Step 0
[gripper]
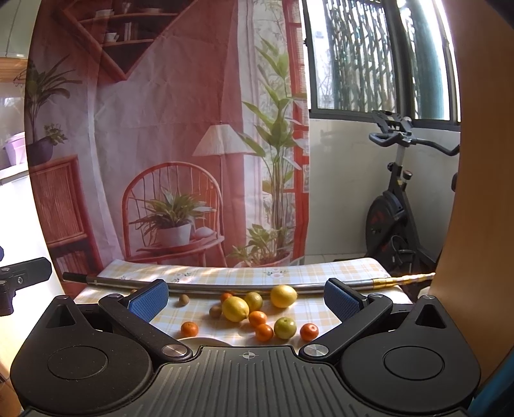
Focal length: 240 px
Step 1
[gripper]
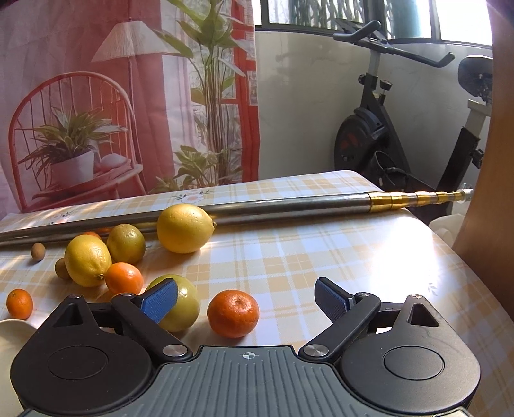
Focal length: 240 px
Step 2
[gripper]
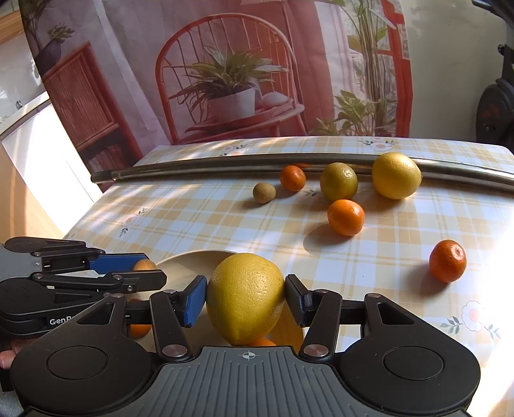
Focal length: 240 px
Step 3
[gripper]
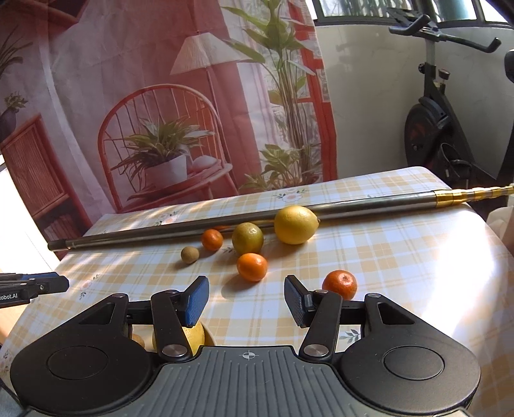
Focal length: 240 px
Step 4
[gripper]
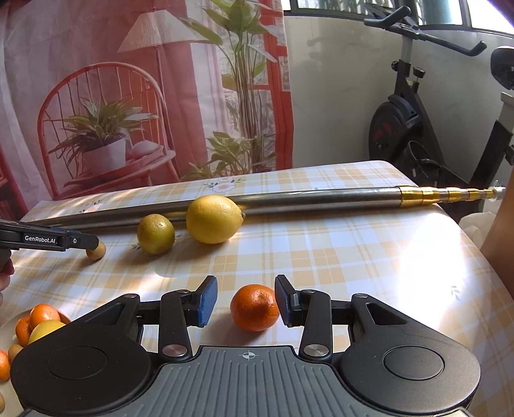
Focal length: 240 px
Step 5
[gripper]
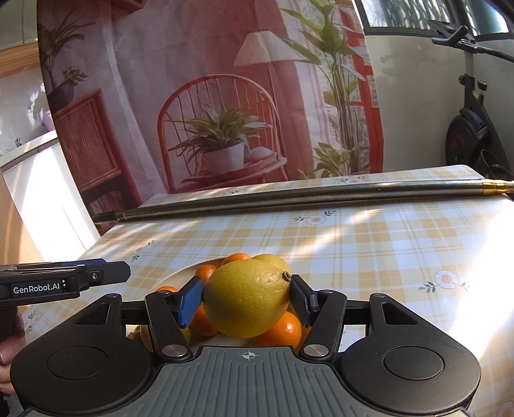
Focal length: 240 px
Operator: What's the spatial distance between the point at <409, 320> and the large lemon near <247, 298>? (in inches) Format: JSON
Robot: {"estimate_in": 3.2}
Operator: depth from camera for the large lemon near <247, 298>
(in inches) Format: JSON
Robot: {"estimate_in": 4.8}
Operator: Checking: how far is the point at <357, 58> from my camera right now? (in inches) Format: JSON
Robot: {"estimate_in": 28.6}
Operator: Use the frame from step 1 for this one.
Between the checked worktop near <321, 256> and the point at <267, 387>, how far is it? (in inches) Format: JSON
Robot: {"estimate_in": 8.6}
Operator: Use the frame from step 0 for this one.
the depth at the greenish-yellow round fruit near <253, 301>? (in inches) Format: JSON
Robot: {"estimate_in": 20.9}
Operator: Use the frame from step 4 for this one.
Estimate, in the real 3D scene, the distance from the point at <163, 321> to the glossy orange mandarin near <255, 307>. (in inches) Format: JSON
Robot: {"estimate_in": 4.2}
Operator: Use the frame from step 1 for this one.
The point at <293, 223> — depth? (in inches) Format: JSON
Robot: {"estimate_in": 12.1}
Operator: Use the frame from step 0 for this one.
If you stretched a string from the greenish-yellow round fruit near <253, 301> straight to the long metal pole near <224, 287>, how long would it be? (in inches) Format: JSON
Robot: {"estimate_in": 4.0}
